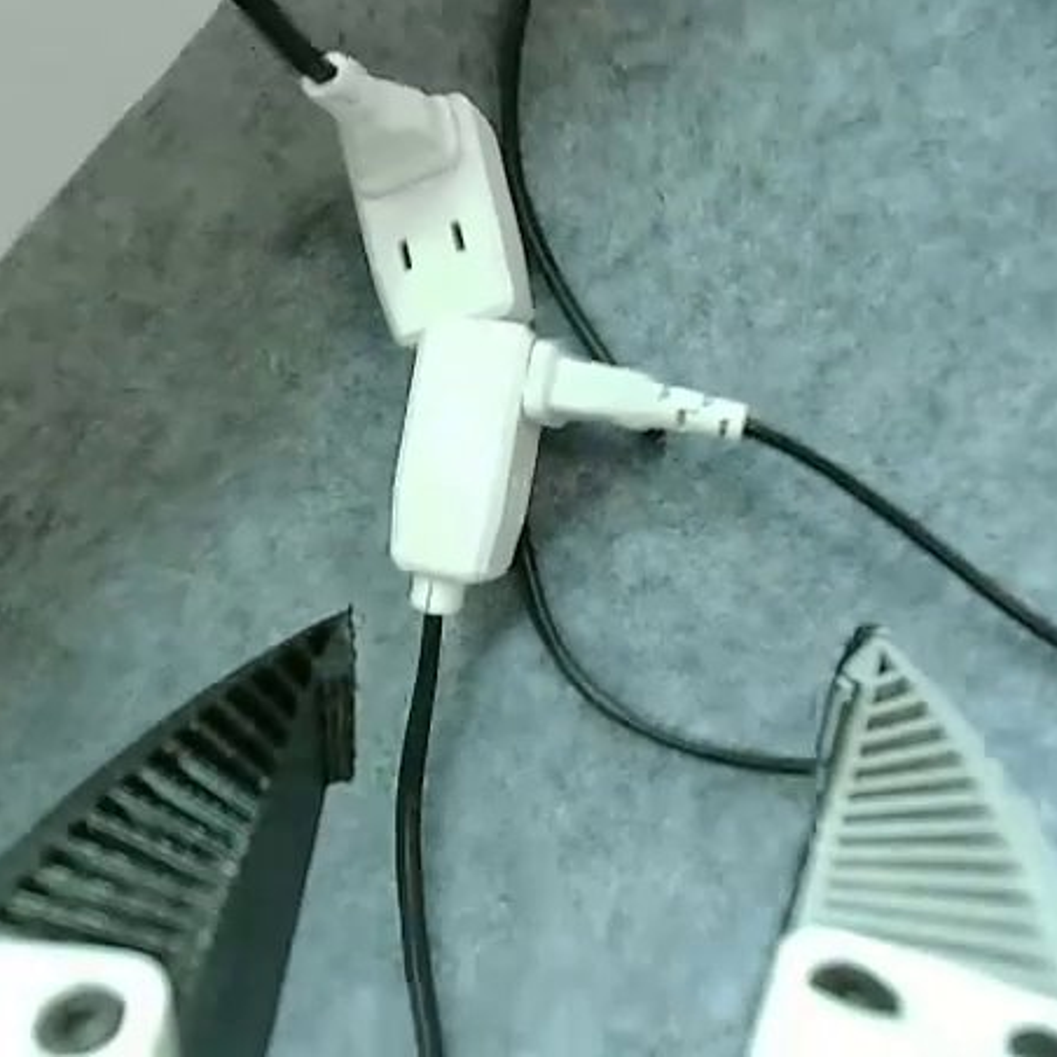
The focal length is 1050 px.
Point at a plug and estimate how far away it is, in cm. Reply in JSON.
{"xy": [429, 178], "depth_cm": 21.4}
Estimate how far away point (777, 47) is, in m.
0.216
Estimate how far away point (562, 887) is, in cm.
20.1
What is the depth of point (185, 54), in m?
0.272
